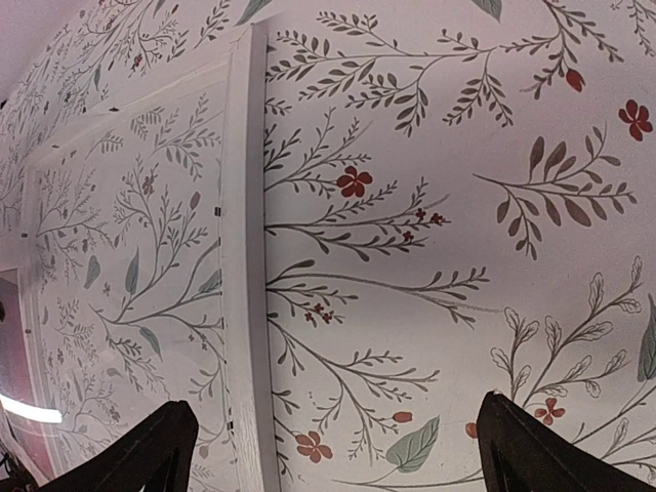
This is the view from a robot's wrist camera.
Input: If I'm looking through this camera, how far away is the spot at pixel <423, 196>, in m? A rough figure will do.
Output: It's roughly 0.14 m from the lens.
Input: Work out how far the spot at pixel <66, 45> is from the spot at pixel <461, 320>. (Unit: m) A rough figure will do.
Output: About 0.51 m.
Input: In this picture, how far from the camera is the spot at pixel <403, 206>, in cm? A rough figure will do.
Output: Roughly 14 cm.
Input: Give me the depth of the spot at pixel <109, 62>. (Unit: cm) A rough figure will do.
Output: I'd estimate 24 cm.
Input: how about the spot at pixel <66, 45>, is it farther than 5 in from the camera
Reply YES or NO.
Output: YES
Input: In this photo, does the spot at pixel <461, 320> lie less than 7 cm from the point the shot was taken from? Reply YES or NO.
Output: NO
